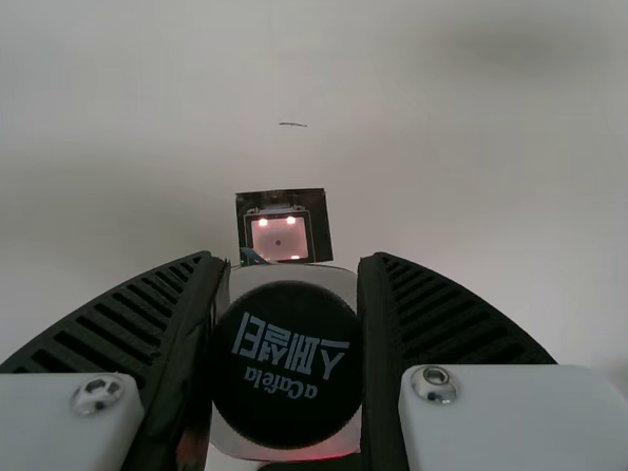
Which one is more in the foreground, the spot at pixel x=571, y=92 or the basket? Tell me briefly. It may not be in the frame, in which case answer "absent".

absent

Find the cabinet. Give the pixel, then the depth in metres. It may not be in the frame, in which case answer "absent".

absent

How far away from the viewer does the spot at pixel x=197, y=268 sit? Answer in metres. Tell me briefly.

About 0.114 m from the camera.

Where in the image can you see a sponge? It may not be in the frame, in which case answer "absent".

absent

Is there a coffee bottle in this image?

Yes.

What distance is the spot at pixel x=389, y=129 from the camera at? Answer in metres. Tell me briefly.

Its depth is about 0.359 m.

